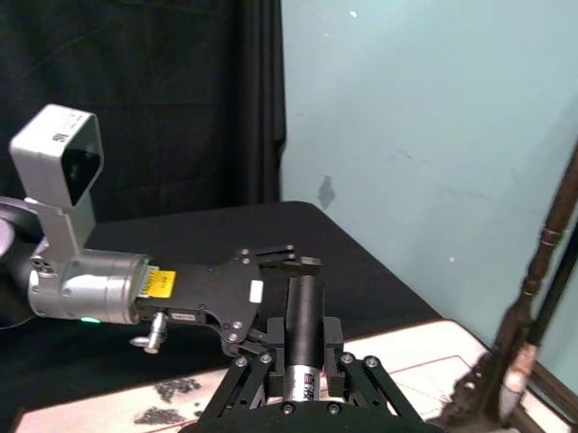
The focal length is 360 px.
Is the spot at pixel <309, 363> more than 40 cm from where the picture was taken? nope
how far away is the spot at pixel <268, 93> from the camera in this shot 87.7 cm
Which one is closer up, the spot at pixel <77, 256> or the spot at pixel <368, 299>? the spot at pixel <77, 256>
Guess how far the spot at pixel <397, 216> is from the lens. 54.7 cm
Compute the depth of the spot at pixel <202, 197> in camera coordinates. 99.3 cm
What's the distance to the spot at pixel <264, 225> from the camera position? 70.3 cm
